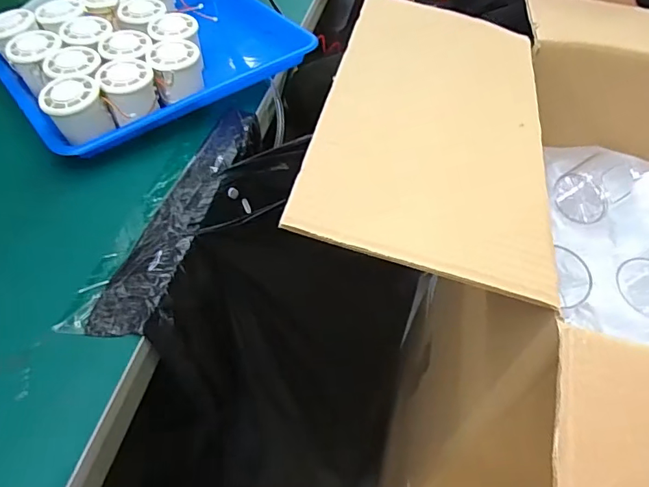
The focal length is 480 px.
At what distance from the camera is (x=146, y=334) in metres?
0.380

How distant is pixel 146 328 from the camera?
38.0 centimetres

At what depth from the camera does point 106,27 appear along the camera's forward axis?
0.572 m

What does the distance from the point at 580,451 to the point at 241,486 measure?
0.426 metres

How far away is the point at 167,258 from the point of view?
42.8 centimetres

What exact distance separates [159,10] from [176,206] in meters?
0.288

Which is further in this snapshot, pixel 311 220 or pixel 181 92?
pixel 181 92

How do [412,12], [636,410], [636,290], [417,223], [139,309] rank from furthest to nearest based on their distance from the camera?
1. [412,12]
2. [636,290]
3. [139,309]
4. [417,223]
5. [636,410]

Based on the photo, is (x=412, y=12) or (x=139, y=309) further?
(x=412, y=12)

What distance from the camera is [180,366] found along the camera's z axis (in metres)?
0.423

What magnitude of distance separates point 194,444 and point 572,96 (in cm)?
54.5

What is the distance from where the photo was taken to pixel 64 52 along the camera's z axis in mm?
533

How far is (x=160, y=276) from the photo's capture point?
0.415 meters

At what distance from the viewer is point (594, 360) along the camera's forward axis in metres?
0.265

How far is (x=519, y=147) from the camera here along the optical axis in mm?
384

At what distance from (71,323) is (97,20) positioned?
0.389m

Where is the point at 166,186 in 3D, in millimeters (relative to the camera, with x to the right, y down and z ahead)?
(-161, -58, 492)

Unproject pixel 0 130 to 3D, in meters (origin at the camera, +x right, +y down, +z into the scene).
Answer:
(-0.419, -0.146, 0.623)

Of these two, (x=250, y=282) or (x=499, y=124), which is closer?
(x=499, y=124)

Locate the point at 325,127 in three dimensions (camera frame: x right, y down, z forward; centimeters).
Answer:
(0.1, -8.6, 35.6)

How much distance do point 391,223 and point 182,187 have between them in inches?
10.28

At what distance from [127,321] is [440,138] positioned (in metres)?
0.291

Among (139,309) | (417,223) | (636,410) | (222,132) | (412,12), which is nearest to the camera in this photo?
(636,410)
